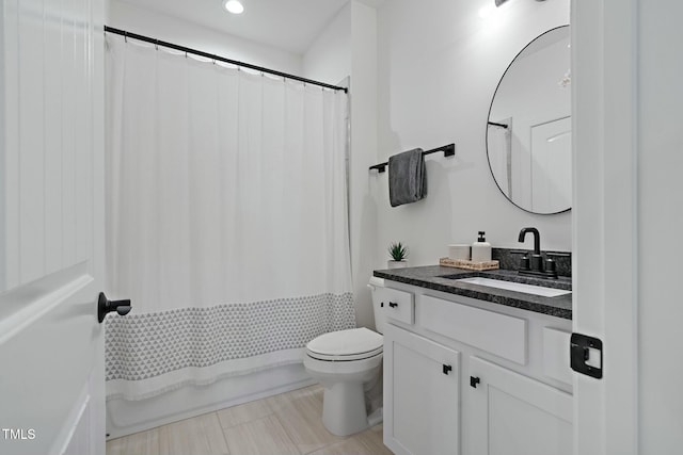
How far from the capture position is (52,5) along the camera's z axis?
0.40m

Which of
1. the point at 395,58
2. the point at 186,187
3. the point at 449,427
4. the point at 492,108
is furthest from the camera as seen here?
the point at 395,58

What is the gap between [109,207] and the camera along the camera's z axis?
1721 mm

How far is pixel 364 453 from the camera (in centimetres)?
161

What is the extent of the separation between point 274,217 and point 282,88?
2.96 feet

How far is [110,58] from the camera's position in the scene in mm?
1733

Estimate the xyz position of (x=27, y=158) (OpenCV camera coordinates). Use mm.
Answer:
(-318, -70, 324)

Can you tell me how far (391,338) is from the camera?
1.50 metres

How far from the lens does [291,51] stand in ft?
10.1

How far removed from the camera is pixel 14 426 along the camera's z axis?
0.31 metres

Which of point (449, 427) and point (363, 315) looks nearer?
point (449, 427)

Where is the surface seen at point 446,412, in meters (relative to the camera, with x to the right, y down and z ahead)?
(0.39, 0.69, 1.19)

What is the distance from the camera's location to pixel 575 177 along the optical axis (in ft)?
1.67

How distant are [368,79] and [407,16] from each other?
0.47m

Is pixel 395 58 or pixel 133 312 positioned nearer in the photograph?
pixel 133 312

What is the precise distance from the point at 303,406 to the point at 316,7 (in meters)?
2.86

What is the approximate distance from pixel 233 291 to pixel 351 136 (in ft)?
4.54

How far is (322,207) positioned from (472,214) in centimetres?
105

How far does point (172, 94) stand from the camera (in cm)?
190

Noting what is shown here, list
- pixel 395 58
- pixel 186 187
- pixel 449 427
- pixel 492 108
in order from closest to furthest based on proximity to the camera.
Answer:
1. pixel 449 427
2. pixel 492 108
3. pixel 186 187
4. pixel 395 58

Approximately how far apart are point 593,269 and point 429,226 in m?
1.52

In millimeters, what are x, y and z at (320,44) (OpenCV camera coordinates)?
(-182, -1606, 2809)

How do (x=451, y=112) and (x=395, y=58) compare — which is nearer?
(x=451, y=112)
